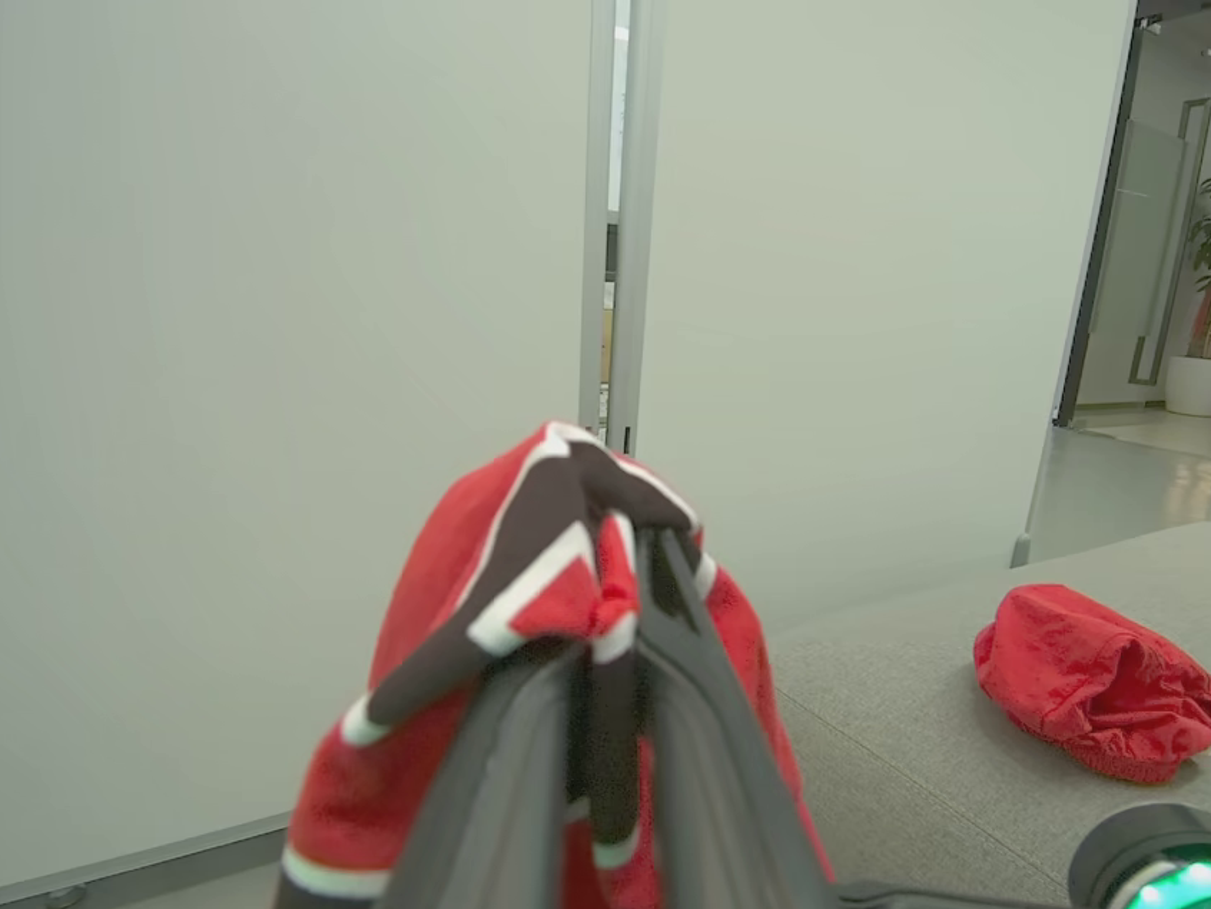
How far does the camera sit from the cloth at [1091, 682] (cm)? 45.8
Let's figure out how wide the cloth at [1091, 682] is. Report lengths in cm. 9.4
